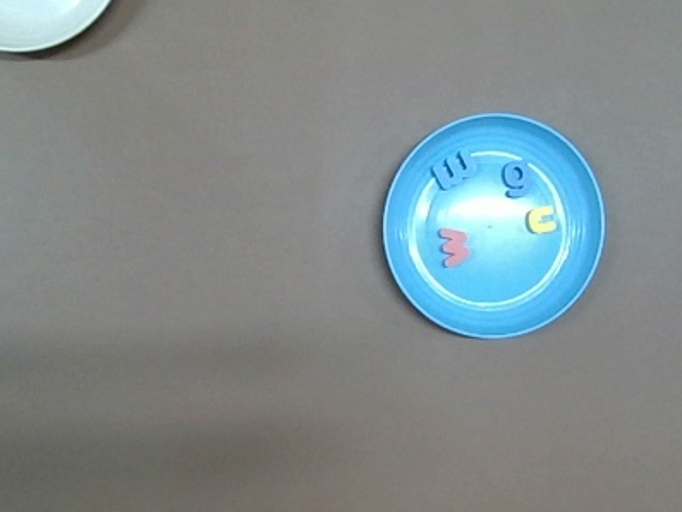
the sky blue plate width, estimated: 197 millimeters.
